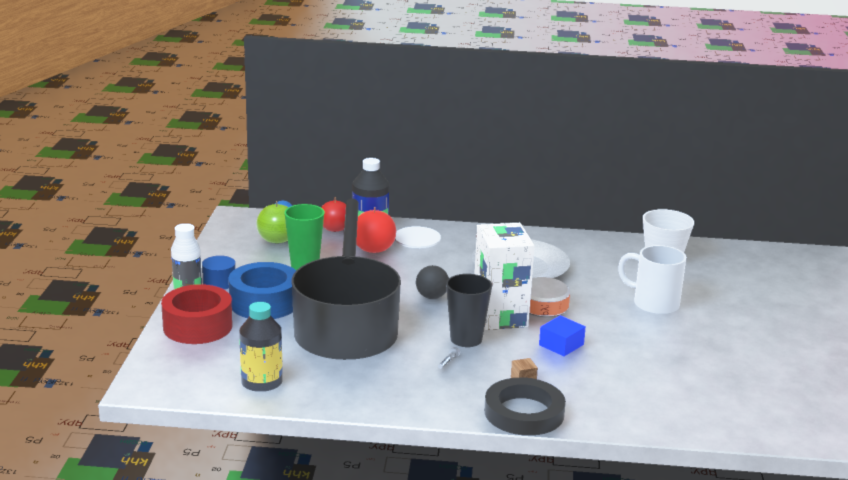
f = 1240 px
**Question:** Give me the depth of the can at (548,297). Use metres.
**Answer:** 2.03 metres

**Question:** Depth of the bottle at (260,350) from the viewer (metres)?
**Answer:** 1.78 metres

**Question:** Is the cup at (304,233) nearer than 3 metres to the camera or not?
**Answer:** yes

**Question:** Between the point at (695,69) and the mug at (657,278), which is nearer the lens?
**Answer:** the mug at (657,278)

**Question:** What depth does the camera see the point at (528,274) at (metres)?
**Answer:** 1.97 metres

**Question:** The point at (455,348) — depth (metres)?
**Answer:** 1.91 metres

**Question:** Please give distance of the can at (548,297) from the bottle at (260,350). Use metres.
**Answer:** 0.51 metres

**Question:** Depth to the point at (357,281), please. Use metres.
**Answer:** 2.03 metres

